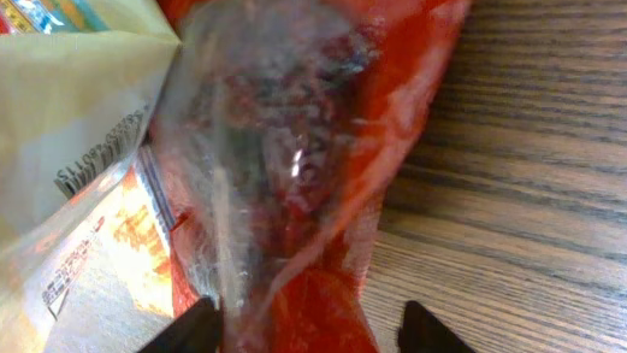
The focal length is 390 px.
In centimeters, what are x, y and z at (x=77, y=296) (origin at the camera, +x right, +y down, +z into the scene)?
(-17.5, 9.0, 28.5)

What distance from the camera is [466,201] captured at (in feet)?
0.339

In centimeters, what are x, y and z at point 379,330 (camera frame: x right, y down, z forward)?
(2.3, 5.4, 13.8)

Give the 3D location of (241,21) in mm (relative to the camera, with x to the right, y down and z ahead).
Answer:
(-17, -37, 92)

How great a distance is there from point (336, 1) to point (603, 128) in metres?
0.062

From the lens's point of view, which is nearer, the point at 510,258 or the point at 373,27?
the point at 373,27

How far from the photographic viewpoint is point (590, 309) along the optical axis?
98 mm

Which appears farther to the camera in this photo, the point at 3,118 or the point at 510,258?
the point at 510,258

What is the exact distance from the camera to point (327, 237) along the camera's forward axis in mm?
93

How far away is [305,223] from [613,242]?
0.231 ft

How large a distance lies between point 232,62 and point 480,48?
0.187 ft

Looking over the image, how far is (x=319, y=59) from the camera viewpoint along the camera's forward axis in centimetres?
8.5

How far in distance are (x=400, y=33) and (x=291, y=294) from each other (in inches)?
2.40

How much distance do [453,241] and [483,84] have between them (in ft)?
0.144

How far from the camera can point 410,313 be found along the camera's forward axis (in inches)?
3.36

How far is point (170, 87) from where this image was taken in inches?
4.22

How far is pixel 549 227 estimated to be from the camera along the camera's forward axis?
0.095 metres

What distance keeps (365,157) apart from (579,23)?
0.164 ft

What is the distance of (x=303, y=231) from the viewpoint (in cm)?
9.1

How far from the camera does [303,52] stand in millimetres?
85

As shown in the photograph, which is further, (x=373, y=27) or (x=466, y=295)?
(x=466, y=295)
